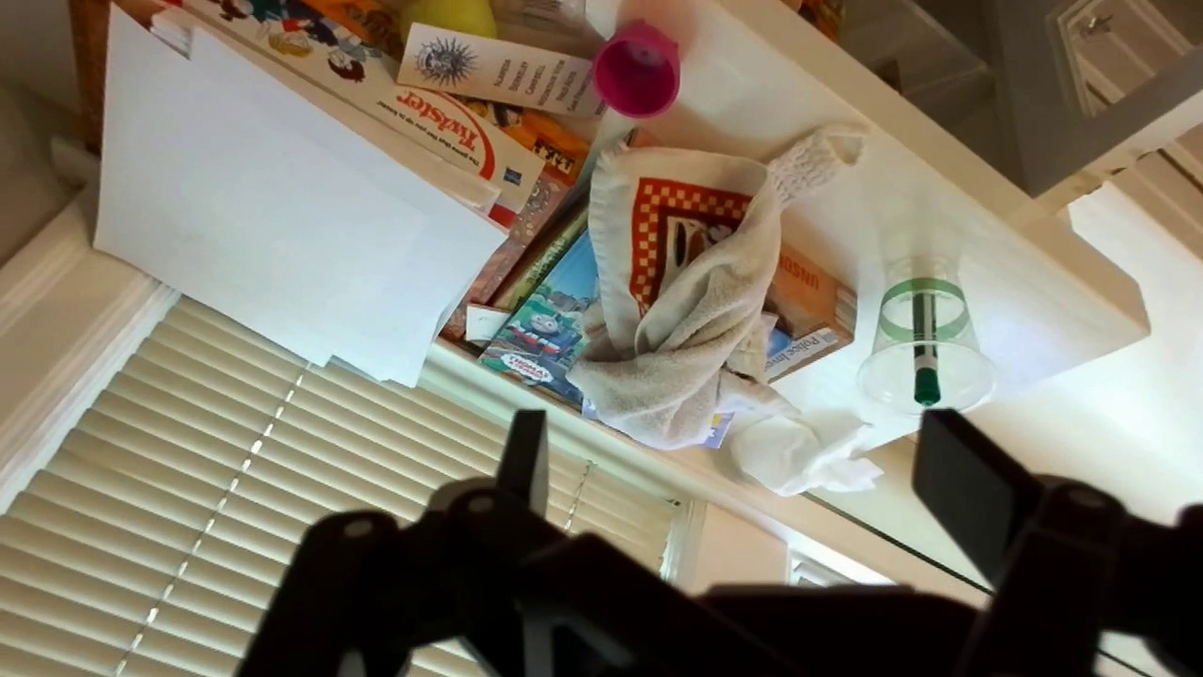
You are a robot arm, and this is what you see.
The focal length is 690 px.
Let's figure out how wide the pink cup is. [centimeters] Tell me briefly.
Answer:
Maybe 5.8 cm.
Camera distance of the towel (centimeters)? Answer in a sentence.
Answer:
Its depth is about 50.0 cm.
